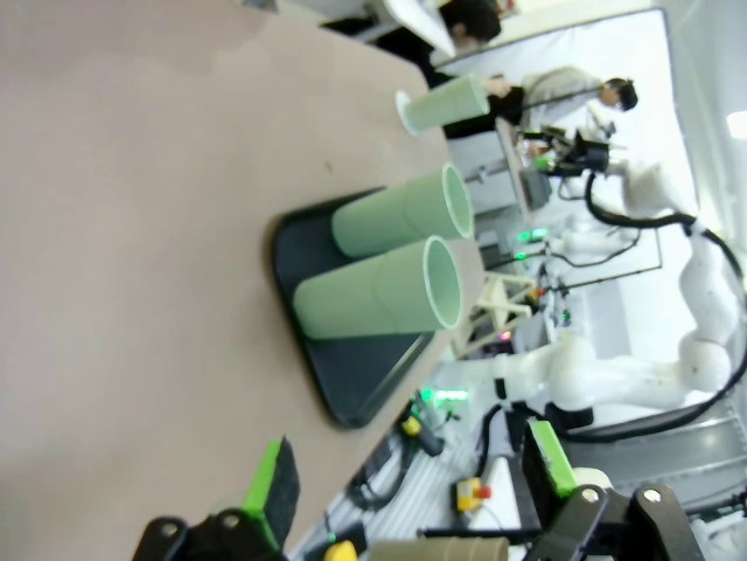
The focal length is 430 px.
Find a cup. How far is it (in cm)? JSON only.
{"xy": [403, 291], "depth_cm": 36.7}
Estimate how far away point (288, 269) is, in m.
0.45
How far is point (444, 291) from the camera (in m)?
0.43
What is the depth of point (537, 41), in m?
2.36
